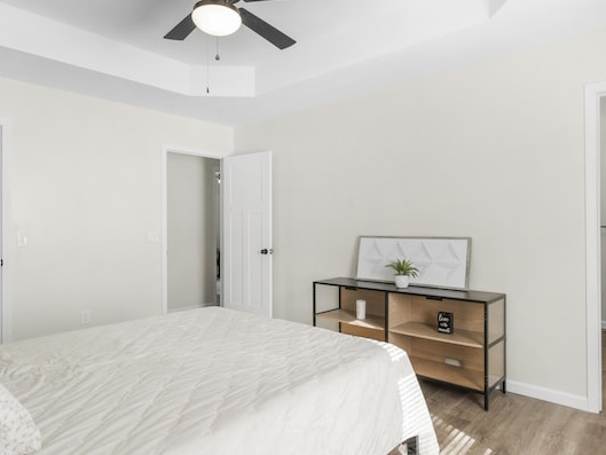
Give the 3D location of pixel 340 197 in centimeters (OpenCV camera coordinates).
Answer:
(36, -29, 405)

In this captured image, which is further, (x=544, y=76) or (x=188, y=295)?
(x=188, y=295)

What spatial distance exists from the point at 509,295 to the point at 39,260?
3710mm

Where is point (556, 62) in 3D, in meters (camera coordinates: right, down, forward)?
(1.69, -1.11, 2.88)

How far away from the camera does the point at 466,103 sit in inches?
129

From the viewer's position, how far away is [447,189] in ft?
11.0

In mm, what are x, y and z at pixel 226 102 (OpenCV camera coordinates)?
(-750, -1217, 4027)

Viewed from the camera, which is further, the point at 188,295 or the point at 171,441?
the point at 188,295

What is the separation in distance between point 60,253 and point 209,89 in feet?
6.41

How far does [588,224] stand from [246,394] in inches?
98.3

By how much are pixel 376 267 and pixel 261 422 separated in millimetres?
2564

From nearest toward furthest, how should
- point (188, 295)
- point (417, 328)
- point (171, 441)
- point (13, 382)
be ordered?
point (171, 441)
point (13, 382)
point (417, 328)
point (188, 295)

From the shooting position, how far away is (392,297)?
327cm

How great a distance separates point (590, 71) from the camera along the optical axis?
2.76m

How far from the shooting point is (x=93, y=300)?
3746 millimetres

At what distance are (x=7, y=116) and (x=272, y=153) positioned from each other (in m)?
2.44

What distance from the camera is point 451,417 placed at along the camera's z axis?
8.69 ft

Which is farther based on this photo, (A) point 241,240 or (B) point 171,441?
(A) point 241,240

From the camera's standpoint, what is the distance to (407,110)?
11.8 feet

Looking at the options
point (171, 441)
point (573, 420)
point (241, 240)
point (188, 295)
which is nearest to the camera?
point (171, 441)

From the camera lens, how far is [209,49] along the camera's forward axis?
346cm

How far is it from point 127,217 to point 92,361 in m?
2.52

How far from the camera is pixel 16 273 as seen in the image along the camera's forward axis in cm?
328
